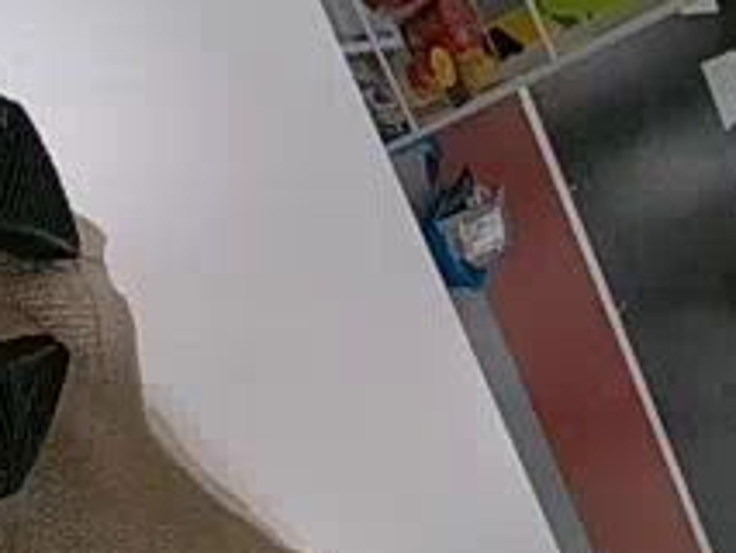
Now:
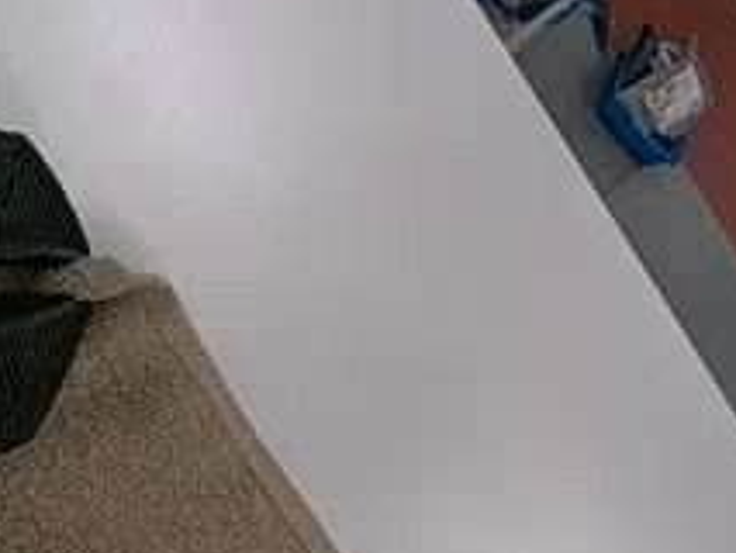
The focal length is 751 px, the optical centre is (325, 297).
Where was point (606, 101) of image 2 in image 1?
[428, 226]
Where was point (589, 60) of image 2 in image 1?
[420, 188]
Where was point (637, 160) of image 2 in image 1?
[447, 284]
